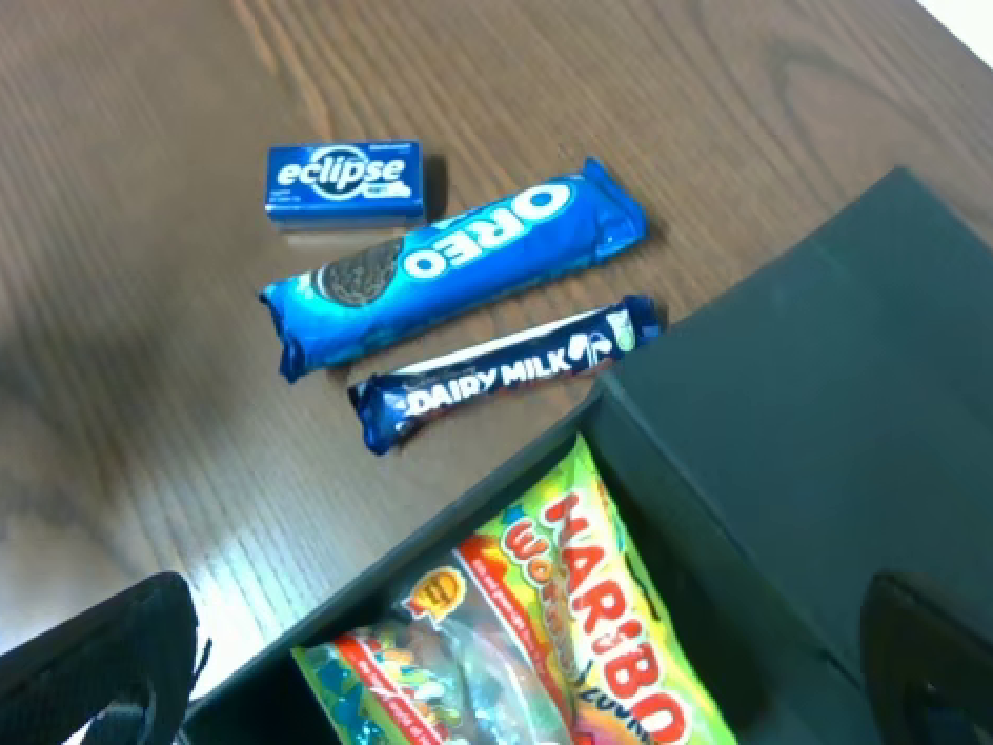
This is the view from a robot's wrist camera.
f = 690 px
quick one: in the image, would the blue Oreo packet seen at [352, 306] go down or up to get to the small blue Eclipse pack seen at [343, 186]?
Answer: Up.
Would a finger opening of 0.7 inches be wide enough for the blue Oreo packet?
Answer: No.
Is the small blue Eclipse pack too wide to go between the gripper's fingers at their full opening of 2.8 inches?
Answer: No.
